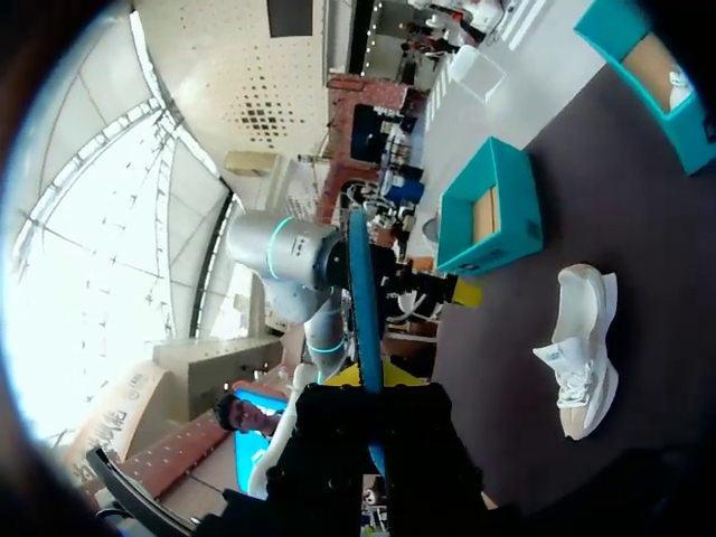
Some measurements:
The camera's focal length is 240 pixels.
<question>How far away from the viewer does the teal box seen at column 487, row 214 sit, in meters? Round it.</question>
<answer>The camera is 0.73 m from the teal box seen at column 487, row 214.</answer>
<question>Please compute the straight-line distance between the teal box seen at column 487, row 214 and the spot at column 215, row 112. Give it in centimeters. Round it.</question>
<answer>Somewhere around 820 cm.</answer>
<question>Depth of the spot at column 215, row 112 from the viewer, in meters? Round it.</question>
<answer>Roughly 4.70 m from the viewpoint.</answer>
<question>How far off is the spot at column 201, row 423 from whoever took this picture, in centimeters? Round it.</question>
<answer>I'd say 249 cm.</answer>
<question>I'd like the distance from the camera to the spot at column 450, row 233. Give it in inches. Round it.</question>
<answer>Roughly 32 in.</answer>
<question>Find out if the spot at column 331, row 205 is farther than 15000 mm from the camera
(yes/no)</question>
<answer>no</answer>
